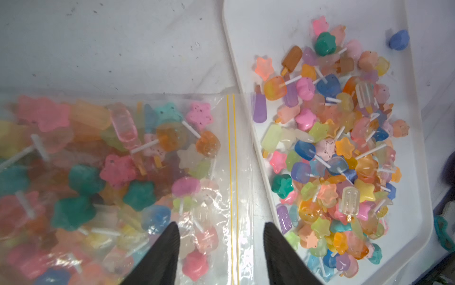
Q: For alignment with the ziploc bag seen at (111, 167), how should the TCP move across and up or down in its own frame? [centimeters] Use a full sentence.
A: For the TCP to aim directly at the ziploc bag, the required in-plane correction is 8.2 cm left and 1.9 cm up.
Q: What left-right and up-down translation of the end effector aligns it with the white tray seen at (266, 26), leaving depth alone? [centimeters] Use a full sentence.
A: Before approaching the white tray, the arm must first move 4.3 cm right and 11.2 cm up.
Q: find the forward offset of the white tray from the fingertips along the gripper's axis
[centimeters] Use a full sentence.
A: Projected onto the approach axis, the distance from the fingertips to the white tray comes to 13.3 cm.
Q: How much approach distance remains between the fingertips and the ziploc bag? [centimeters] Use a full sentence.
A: The ziploc bag lies ahead of the gripper tips, along the gripper axis, by 3.3 cm.
